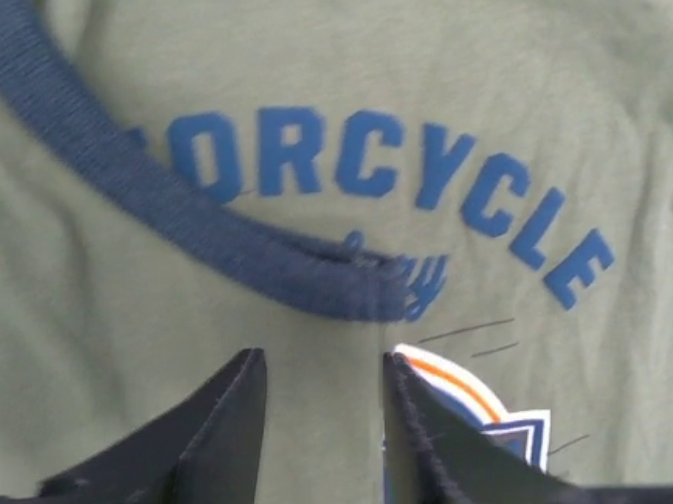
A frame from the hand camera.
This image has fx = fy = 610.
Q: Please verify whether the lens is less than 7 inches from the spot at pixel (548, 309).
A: no
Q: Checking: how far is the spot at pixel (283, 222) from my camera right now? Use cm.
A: I'd say 18.8 centimetres.
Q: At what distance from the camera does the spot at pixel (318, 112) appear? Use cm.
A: Looks like 18.6 centimetres.
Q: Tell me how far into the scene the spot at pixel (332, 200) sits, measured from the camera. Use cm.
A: Depth: 19.1 centimetres.
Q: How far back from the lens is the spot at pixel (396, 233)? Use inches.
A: It's 7.7 inches away.
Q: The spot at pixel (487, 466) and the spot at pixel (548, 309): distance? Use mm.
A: I'd say 143 millimetres.
